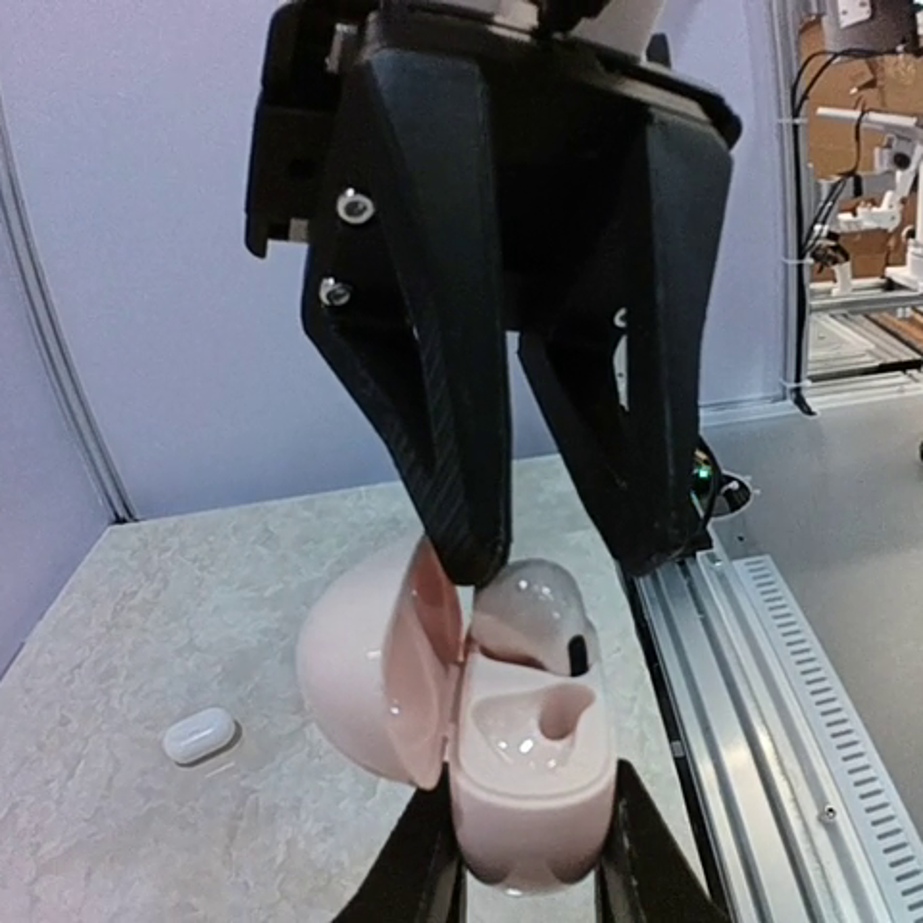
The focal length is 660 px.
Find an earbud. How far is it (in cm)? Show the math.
Location: (529, 620)
Opposite edges: (475, 598), (592, 628)
Size in pixels = sqrt((592 - 475)^2 + (628 - 598)^2) = 121 px
Actual size ≈ 1.8 cm
Distance = focal length * actual size / size in pixels = 660 * 1.8 / 121 = 9.8 cm
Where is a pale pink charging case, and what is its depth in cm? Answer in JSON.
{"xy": [406, 697], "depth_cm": 7.3}
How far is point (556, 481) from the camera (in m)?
0.777
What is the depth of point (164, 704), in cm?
51.9
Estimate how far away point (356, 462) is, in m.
0.893
